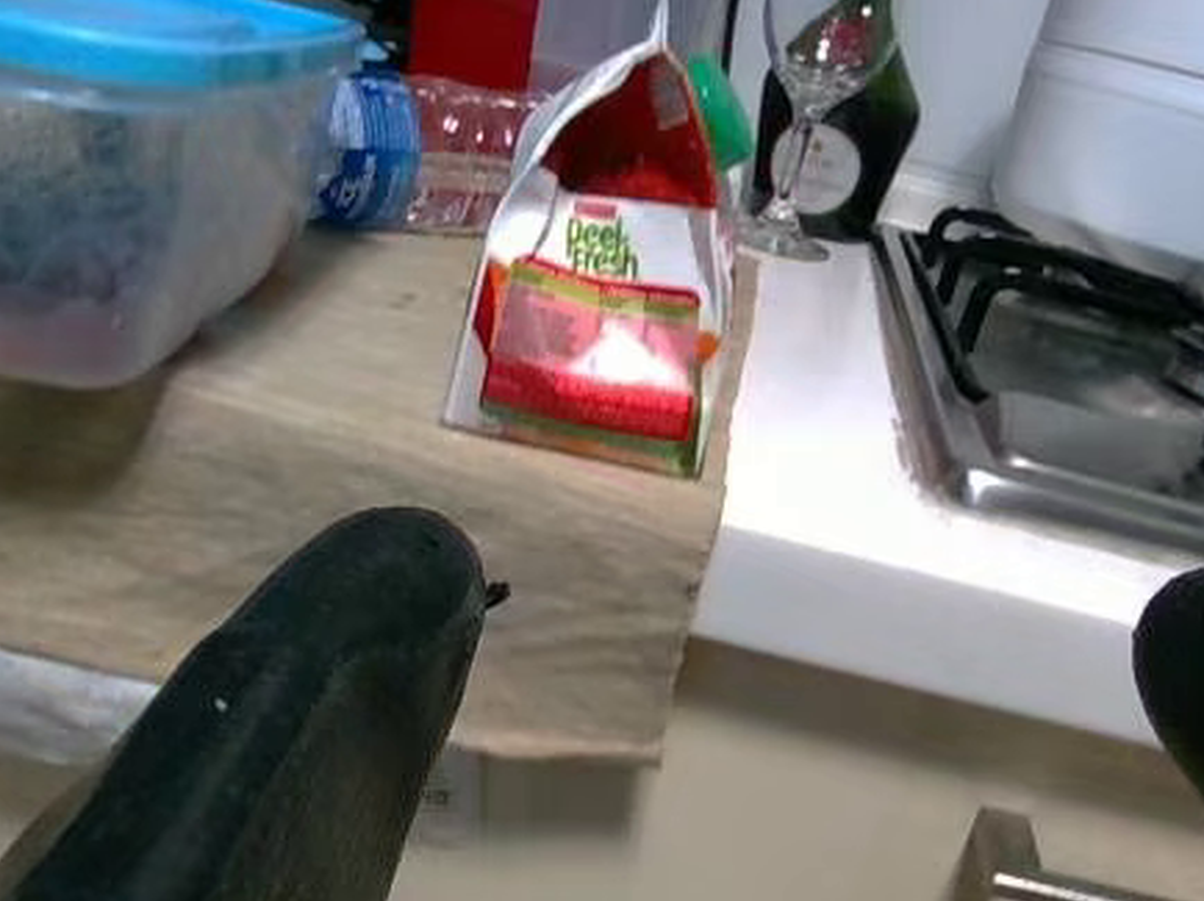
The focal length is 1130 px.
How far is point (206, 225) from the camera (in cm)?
25.5
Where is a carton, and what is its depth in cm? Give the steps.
Pixel: (597, 286)
Edge pixels: (508, 192), (728, 240)
Size in pixels = √((728 - 508)² + (240 - 192)²) = 225 px
Real size ≈ 5.3 cm
Depth = focal length · real size / size in pixels = 1130 · 5.3 / 225 = 26.6 cm
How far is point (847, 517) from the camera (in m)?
0.301
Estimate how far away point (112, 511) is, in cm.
27.6
